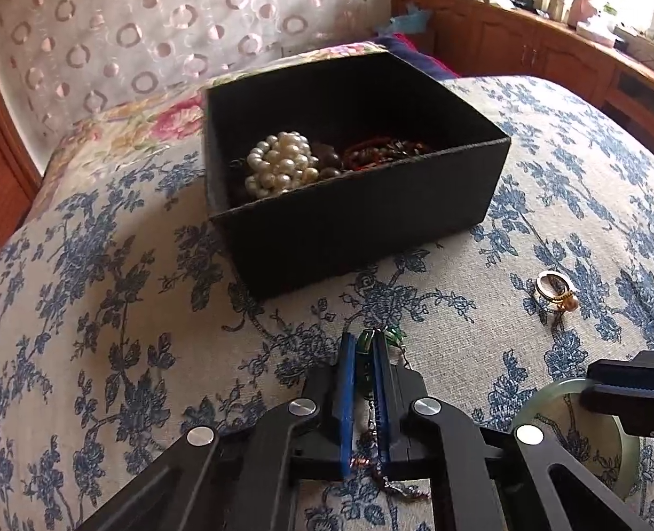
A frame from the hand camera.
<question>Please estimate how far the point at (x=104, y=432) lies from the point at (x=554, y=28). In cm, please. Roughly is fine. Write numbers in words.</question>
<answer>one hundred fifty-six centimetres</answer>
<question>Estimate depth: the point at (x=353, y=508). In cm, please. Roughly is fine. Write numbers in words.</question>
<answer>nine centimetres</answer>
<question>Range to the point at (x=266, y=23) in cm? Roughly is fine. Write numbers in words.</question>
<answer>one hundred fifty-one centimetres</answer>
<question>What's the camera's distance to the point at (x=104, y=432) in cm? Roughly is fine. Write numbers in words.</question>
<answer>eleven centimetres</answer>
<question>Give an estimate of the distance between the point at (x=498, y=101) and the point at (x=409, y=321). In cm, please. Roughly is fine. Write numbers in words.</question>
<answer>twenty-five centimetres</answer>
